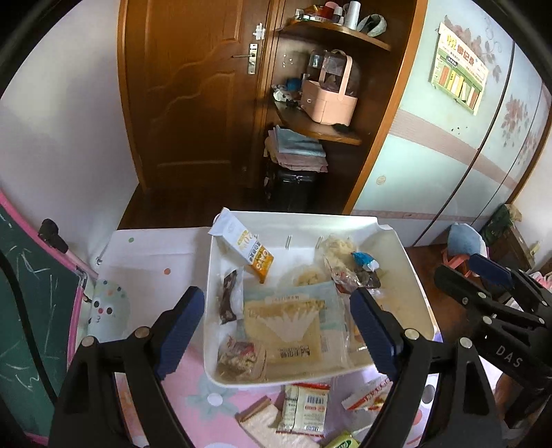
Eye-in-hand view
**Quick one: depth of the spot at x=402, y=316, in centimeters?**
28.8cm

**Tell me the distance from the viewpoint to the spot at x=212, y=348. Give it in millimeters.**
203mm

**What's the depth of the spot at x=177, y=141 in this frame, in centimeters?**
118.2cm

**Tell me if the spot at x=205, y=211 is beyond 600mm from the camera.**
yes

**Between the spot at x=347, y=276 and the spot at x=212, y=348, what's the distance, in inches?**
8.4in

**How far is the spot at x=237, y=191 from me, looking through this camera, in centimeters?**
149.7cm

